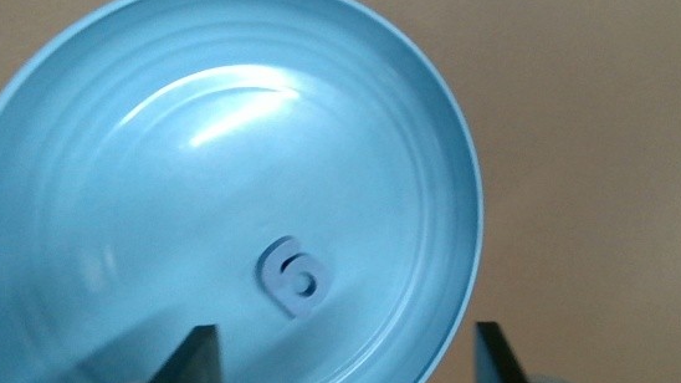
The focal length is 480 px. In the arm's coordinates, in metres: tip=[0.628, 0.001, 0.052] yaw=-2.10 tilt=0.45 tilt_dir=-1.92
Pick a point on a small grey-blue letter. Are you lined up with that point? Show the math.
Small grey-blue letter: pixel (291, 277)
Spot straight below the gripper: (308, 296)
Gap right in the picture ~ -0.007 m
Gap up in the picture ~ 0.010 m
Picture right, in the arm's axes = (cos(yaw), sin(yaw)) = (cos(-2.10), sin(-2.10)) = (-0.505, -0.863)
Picture up, in the arm's axes = (-sin(yaw), cos(yaw)) = (0.863, -0.505)
Move = gap right * picture right + gap up * picture up = -0.007 * (-0.505, -0.863) + 0.010 * (0.863, -0.505) = (0.012, 0.001) m
Target = tip + move = (0.628, 0.001) + (0.012, 0.001) = (0.640, 0.002) m
Length of the move = sqrt(0.012**2 + 0.001**2) = 0.012 m
Lined up (within 0.02 m)? 0.012 < 0.02, so yes
